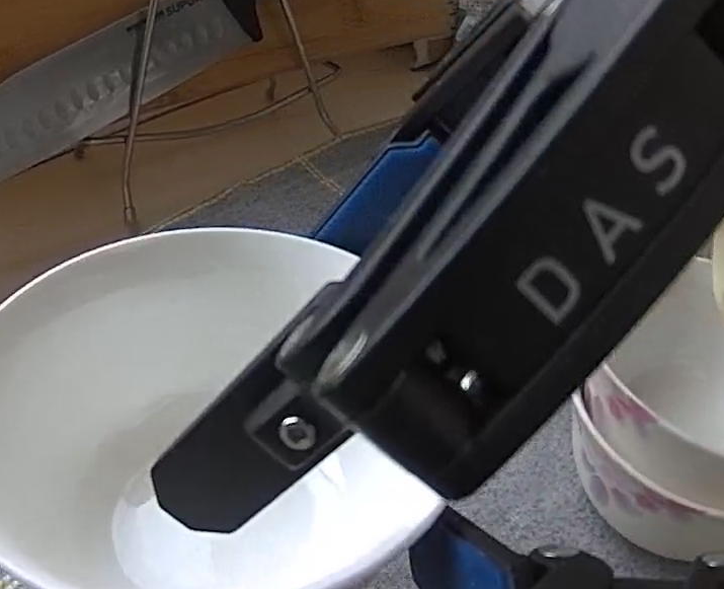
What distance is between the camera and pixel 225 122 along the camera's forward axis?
48.5 cm

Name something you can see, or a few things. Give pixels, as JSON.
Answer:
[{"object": "white bowl", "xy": [168, 418]}]

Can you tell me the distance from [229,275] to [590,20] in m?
0.130

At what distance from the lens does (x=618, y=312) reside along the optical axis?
67 mm

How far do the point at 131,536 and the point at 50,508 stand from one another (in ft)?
0.070

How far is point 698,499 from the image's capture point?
7.95 inches

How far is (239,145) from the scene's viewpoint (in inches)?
18.18

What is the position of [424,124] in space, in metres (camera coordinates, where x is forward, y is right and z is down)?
(0.179, 0.016, -0.041)

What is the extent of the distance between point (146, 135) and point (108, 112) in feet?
0.288

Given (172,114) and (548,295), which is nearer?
(548,295)

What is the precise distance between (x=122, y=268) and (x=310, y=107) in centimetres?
34.5

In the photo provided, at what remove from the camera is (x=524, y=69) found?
0.320ft

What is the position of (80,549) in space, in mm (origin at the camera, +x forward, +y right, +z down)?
(147, -59, 55)

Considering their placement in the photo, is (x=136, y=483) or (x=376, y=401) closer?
(x=376, y=401)

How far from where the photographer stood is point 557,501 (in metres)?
0.265

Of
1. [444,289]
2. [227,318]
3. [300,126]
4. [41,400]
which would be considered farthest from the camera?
[300,126]

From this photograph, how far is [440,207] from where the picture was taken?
0.265 feet

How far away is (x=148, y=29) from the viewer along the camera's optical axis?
363 mm
